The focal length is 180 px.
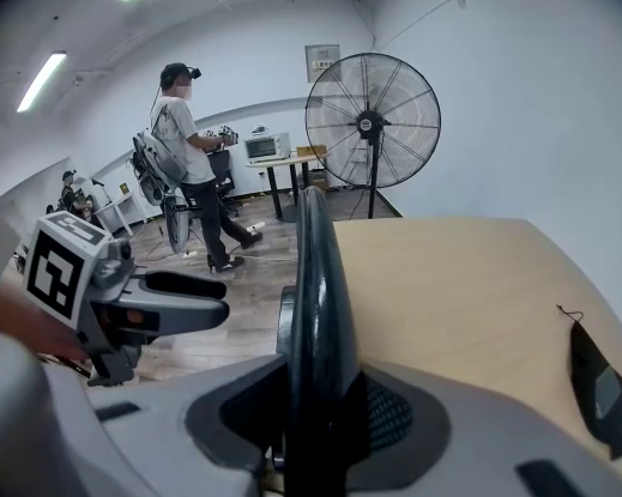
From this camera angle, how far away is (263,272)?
160.4 cm

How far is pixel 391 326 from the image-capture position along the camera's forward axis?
0.300m

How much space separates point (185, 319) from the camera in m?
0.140

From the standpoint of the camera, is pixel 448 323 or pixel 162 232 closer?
pixel 448 323

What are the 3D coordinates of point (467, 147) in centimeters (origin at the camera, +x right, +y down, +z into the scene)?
(108.2, -74.6, 95.6)

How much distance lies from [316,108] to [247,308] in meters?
1.457

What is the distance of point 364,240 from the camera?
0.531 metres

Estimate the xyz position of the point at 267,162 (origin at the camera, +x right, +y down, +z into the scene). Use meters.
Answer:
(-0.456, -0.918, 1.834)

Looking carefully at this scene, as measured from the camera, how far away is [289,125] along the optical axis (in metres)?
2.653

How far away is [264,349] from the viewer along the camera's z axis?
1.012m

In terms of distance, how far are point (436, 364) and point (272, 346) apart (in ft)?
3.320

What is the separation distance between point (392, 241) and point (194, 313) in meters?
0.516

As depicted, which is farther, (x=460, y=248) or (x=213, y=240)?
(x=213, y=240)

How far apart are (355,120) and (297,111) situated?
6.944 ft

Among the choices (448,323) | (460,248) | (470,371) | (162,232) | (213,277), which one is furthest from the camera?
(162,232)

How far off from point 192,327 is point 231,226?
185.1 centimetres

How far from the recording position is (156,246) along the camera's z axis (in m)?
2.282

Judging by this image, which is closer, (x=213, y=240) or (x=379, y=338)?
(x=379, y=338)

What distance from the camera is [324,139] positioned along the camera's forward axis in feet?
3.663

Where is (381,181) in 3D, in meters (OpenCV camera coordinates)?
(0.463, -0.455, 1.132)

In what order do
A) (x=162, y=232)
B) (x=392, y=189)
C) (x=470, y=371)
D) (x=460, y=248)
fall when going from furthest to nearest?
(x=162, y=232), (x=392, y=189), (x=460, y=248), (x=470, y=371)

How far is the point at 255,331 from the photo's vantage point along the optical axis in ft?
3.695

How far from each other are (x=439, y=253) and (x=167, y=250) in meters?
2.868
